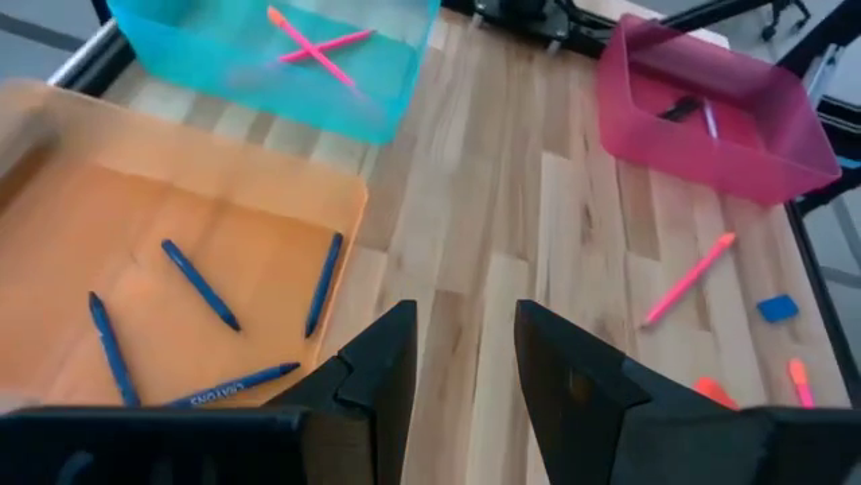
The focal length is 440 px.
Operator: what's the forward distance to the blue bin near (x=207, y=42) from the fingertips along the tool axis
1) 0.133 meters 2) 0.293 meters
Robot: 2)
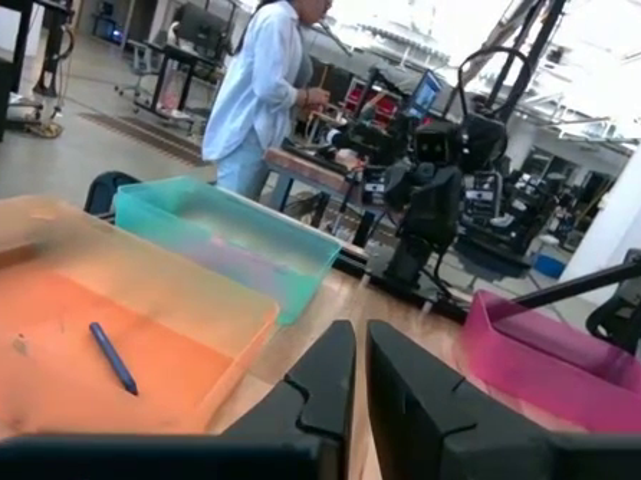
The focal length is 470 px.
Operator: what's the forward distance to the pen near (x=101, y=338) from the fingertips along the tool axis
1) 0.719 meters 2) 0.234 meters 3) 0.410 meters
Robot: 2)
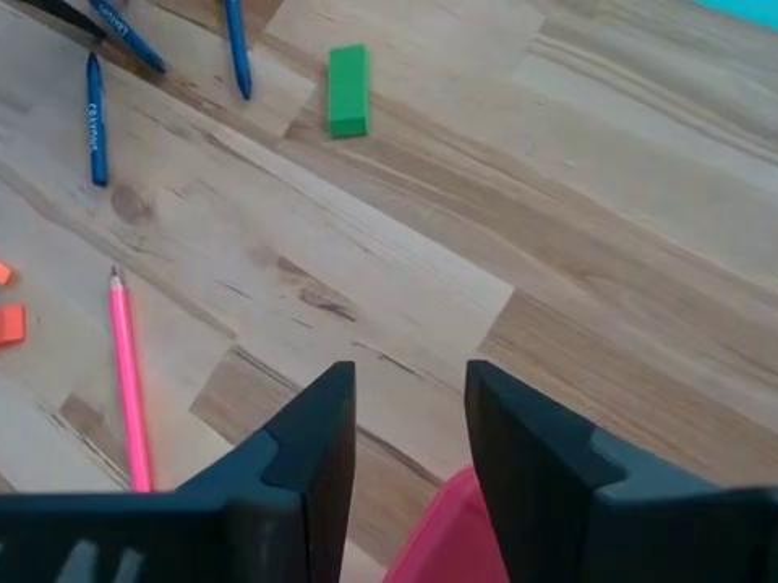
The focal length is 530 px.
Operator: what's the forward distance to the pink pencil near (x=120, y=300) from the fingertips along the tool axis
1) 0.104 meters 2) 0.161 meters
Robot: 2)
